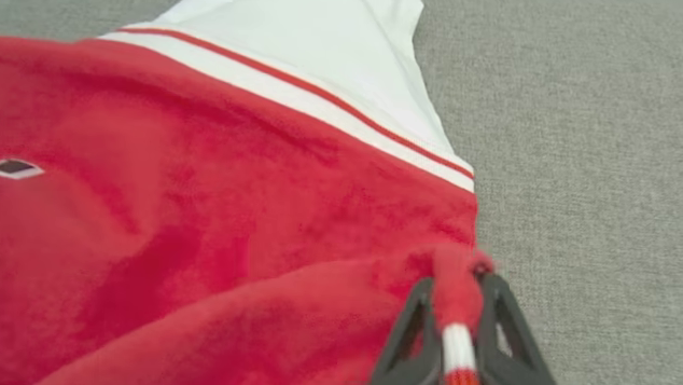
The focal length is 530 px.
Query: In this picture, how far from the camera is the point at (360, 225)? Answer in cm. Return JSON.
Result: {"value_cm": 17.2}
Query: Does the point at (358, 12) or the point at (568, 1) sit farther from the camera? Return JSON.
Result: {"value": "point at (568, 1)"}
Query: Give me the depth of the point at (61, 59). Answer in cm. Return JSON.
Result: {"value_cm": 18.0}
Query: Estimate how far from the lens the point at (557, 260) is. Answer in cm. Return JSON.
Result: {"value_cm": 18.1}
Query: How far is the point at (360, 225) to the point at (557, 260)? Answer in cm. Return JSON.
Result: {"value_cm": 7.3}
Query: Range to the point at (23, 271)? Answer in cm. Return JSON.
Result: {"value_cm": 14.5}
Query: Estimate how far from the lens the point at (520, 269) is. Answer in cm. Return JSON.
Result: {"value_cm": 17.9}
